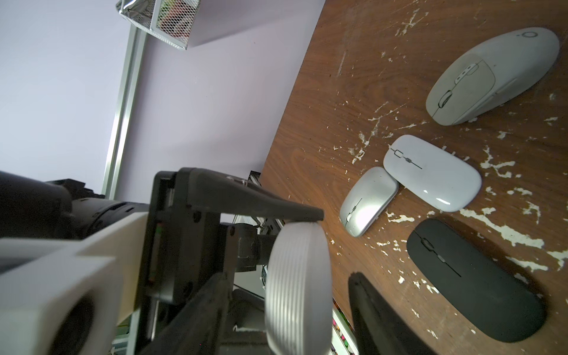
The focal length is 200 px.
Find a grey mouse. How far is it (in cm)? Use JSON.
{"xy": [373, 191], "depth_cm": 29.2}
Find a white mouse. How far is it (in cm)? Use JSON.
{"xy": [503, 65], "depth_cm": 19.2}
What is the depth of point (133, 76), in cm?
46.0
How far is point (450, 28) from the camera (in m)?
0.267
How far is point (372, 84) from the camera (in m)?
0.351
